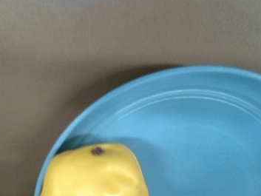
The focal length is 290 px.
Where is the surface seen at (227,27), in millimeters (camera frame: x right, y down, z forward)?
(56, -41, 175)

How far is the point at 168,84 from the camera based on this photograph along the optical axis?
16.6 cm

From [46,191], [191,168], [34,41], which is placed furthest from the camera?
[191,168]

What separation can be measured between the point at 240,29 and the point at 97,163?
0.114m

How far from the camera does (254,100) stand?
17.4 cm

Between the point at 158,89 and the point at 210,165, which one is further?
the point at 210,165

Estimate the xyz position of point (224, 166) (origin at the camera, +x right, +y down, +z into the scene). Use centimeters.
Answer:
(6.2, 4.5, 19.1)

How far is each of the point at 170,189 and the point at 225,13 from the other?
115 millimetres

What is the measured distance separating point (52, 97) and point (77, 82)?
0.019m

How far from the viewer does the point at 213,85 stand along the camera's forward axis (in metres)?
0.169

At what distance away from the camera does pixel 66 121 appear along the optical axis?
17.9 cm

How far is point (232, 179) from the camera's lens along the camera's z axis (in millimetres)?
194

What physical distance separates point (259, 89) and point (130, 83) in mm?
74

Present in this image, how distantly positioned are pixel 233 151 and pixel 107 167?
0.308 ft

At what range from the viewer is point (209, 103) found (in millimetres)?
177

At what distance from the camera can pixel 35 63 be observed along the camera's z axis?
169mm

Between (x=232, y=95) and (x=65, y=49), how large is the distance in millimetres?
101

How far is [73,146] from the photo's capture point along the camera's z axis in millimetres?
166

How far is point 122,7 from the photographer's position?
0.549ft

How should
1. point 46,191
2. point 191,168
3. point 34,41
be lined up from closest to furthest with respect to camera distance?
point 46,191, point 34,41, point 191,168

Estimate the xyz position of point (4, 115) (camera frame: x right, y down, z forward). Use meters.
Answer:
(-0.079, 0.011, 0.173)

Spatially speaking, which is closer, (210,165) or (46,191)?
(46,191)
